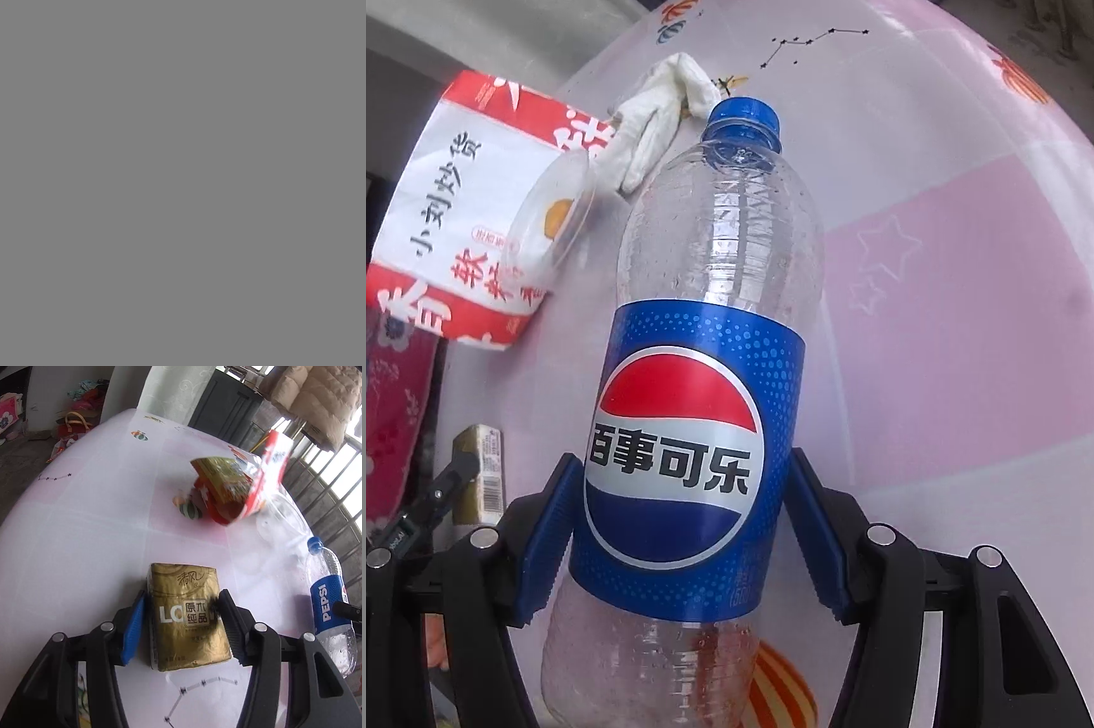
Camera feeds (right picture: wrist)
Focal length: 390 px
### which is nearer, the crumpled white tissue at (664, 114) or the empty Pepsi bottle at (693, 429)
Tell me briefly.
The empty Pepsi bottle sits closer.

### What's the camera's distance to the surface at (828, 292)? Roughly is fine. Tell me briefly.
The depth is 14 cm.

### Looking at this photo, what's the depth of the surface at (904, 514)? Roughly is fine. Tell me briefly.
Its depth is about 11 cm.

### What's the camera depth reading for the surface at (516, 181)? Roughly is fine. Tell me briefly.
19 cm from the camera.

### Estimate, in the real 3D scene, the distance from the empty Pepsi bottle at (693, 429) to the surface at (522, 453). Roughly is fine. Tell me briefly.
Straight line: 20 cm.

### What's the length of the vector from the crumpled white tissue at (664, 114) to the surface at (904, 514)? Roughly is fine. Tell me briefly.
approx 24 cm

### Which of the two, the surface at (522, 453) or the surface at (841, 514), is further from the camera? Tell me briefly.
The surface at (522, 453) is deeper.

